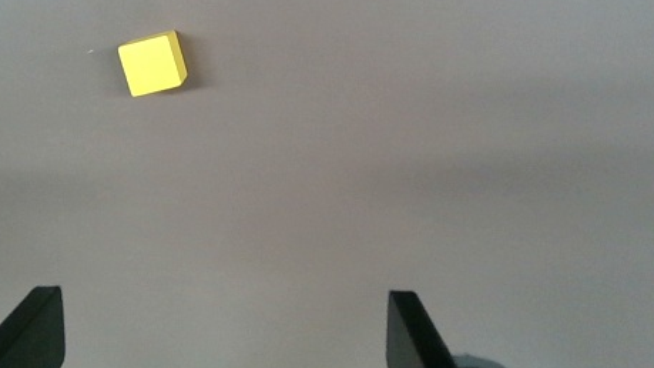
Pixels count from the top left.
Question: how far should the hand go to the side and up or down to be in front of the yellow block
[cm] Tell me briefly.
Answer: You'd go 9.3 centimeters left and 6.0 centimeters up.

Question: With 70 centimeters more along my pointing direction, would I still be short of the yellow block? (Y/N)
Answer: N

